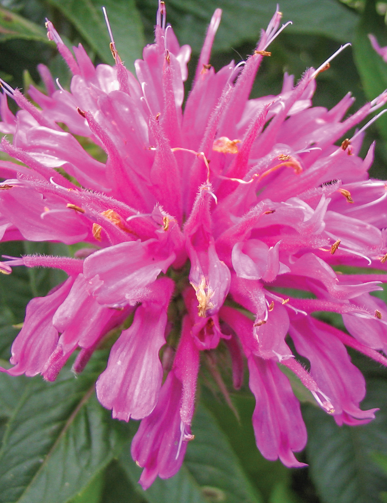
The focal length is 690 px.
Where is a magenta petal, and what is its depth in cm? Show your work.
Location: (137, 360)
Endpoints: (118, 418), (164, 278)
Size in pixels = √((164 − 118)² + (418 − 278)²) = 147 px
Physical size ≈ 2.1 cm
Depth = focal length × physical size ÷ size in pixels = 690 × 2.1 ÷ 147 = 9.9 cm
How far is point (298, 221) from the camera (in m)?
0.10
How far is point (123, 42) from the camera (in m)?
0.13
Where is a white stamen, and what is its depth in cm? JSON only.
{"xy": [348, 250], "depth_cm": 10.1}
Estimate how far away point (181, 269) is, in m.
0.12
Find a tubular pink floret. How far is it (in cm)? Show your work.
Location: (47, 262)
Endpoints: (3, 256), (82, 266)
Size in pixels = √((82 − 3)² + (266 − 256)²) = 80 px
Physical size ≈ 1.2 cm
Depth = focal length × physical size ÷ size in pixels = 690 × 1.2 ÷ 80 = 10.3 cm
